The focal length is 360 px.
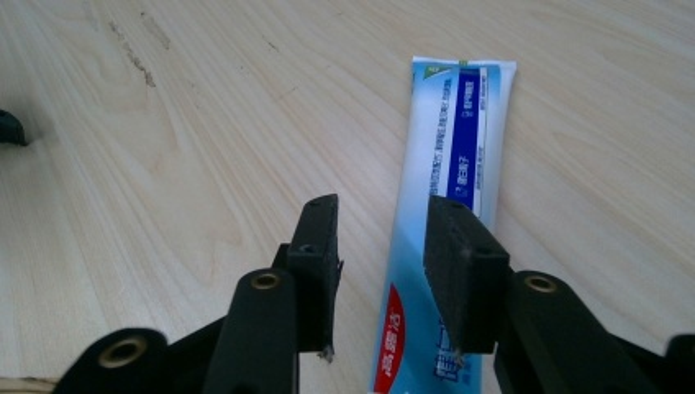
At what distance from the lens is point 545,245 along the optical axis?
15.9cm

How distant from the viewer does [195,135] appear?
21.3cm

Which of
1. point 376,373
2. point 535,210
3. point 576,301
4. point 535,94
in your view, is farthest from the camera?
point 535,94

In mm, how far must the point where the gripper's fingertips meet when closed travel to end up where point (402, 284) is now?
42

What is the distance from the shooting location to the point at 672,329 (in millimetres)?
139

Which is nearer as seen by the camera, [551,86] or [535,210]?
[535,210]

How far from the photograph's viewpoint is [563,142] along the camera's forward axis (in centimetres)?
18.3

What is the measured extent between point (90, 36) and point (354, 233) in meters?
0.263

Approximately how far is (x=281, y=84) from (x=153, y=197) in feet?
0.330

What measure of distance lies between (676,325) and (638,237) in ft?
0.121

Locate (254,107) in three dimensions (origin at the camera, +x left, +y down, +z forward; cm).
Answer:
(5.6, -5.4, 21.7)

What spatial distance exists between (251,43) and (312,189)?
0.128 m

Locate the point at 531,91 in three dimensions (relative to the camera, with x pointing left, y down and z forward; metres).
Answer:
(-0.104, -0.060, 0.200)

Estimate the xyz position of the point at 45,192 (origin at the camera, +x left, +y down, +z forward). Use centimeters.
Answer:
(17.6, -0.2, 20.7)

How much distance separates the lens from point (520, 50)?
21.5cm

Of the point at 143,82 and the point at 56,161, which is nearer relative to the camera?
the point at 56,161

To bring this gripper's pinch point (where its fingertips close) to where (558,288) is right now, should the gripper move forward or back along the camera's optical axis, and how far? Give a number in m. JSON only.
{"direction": "back", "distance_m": 0.046}

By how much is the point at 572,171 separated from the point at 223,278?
6.98 inches

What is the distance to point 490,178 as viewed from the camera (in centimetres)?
16.0

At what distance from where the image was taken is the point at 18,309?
17.5cm

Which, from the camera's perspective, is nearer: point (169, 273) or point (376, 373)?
point (376, 373)

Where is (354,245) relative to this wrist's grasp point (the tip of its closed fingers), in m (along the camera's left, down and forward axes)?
(0.005, 0.016, 0.057)

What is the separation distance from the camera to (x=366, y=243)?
16.9 centimetres

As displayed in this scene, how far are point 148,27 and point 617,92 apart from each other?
316 mm

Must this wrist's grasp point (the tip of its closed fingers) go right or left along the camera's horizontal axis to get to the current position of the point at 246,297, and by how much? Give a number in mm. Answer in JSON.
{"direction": "left", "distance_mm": 27}

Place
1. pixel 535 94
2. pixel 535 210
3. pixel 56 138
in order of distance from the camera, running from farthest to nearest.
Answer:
pixel 56 138
pixel 535 94
pixel 535 210

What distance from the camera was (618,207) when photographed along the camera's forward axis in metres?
0.164
